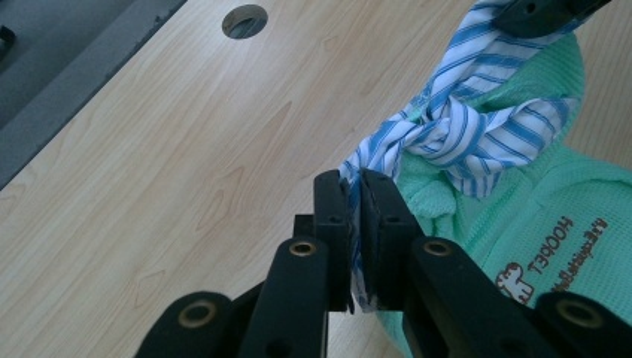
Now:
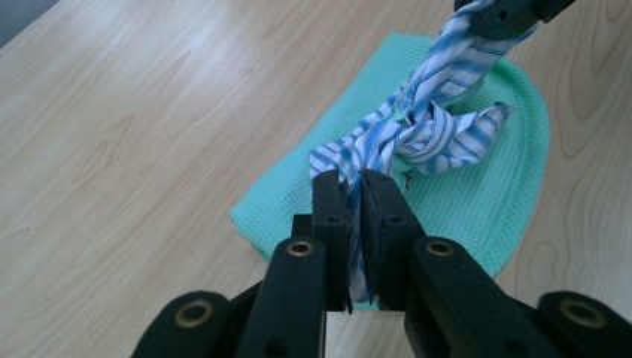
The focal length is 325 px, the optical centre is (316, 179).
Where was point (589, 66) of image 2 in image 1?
out of view
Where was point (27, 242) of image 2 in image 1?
[165, 283]
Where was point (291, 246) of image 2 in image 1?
on the gripper
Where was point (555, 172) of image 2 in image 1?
out of view
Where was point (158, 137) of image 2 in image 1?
[271, 192]
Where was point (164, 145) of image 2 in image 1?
[278, 200]
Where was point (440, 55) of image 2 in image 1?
moved
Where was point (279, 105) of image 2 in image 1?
hidden
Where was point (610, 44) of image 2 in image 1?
out of view
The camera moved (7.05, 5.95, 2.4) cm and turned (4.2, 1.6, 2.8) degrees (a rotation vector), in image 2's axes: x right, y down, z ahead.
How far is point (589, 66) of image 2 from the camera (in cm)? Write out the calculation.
Same point in image 1: out of view, so can't triangulate
Depth by eye ≈ 20.3 cm
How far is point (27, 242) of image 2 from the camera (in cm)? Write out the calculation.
Same point in image 1: (165, 283)
Lens distortion: small
Without the rotation = (165, 283) rotated by (-4.2, -1.6, -2.8) degrees = (156, 319)
Parallax in x = 156 - 27 = 129 px
Pixels from centre = 156 - 316 = -160 px
Depth = (focal length * move right - pixels from centre * move ahead) / parallax = (325 * 7.05 - (-160) * 2.4) / 129 = (2291.25 - (-384)) / 129 = 2675.25 / 129 = 20.7 cm
